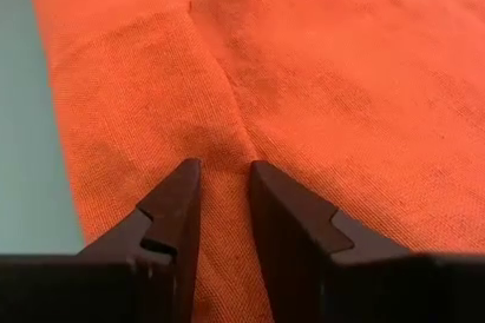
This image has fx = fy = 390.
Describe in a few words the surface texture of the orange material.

Fine woven ribbed texture

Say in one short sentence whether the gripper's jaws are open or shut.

The gripper's jaws are open.

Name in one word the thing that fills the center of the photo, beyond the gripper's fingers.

Fabric

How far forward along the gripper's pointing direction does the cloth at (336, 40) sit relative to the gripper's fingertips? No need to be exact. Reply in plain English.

Moving straight along its axis, the tool tip reaches the level of the cloth at (336, 40) after 45 mm.

